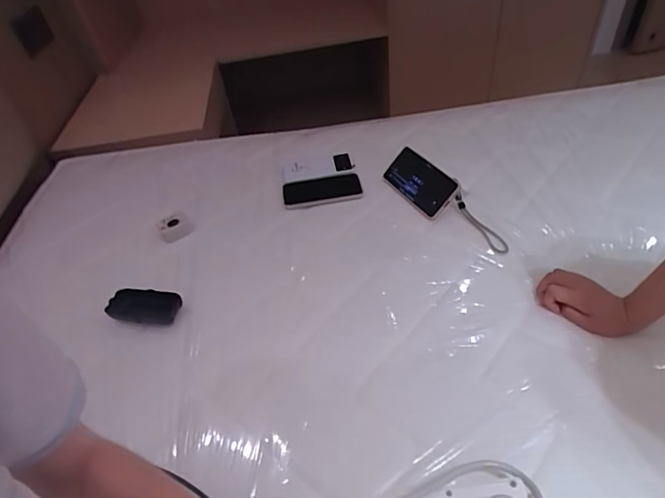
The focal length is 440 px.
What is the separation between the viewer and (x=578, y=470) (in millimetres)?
464

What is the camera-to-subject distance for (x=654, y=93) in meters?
1.041

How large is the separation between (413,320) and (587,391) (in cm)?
22.8

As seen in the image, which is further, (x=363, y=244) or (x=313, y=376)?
(x=363, y=244)

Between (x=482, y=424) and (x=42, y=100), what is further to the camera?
(x=42, y=100)

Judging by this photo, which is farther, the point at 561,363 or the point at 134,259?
the point at 134,259

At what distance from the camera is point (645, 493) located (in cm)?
44.3

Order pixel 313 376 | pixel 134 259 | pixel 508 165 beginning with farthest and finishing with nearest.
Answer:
pixel 508 165
pixel 134 259
pixel 313 376

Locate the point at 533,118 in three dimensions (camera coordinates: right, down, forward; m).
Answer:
(0.470, -0.305, 1.017)

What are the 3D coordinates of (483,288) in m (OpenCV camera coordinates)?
(0.231, 0.061, 0.667)

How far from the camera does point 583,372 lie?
21.41 inches

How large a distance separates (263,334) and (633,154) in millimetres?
811

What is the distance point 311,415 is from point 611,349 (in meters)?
0.401

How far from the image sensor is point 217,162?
1.104 m

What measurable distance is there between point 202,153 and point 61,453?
0.929 meters

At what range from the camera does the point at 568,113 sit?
1.000 metres

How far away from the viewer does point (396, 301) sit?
658 mm

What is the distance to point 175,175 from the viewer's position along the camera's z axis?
108.2 centimetres

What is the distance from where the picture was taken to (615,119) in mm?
974

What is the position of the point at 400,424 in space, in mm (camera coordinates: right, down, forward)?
(82, 213, 529)

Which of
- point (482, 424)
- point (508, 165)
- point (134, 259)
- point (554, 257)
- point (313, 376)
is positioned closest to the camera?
point (482, 424)

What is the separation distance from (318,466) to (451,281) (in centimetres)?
33.7

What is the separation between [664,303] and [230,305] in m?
0.593
